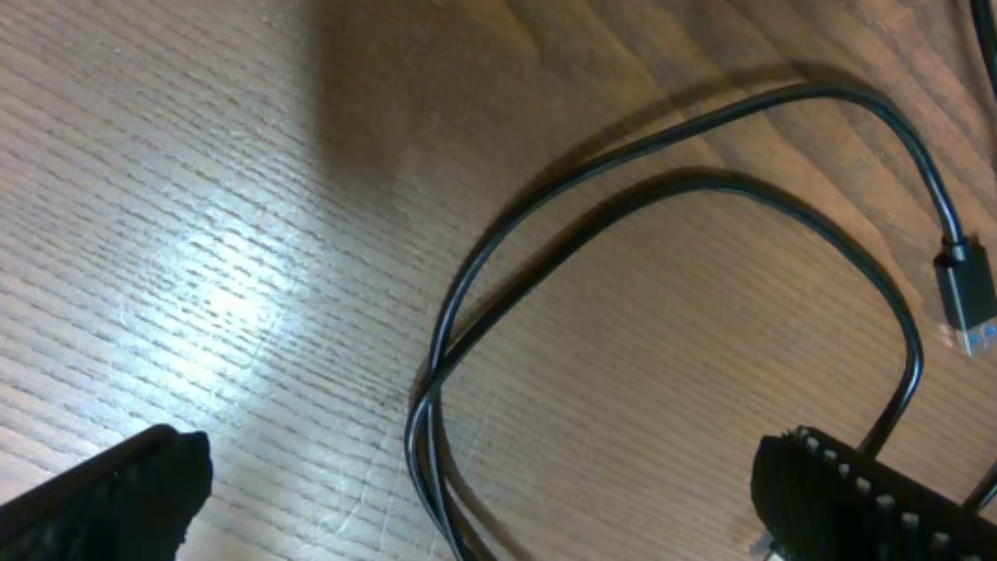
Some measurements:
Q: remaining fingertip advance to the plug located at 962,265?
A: 4.2 inches.
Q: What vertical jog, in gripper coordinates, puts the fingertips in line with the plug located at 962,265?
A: Down 0.8 inches.
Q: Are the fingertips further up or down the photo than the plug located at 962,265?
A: Down.
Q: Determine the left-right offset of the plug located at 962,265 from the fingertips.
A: Right 6.3 inches.
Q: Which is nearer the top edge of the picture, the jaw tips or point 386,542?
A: The jaw tips.
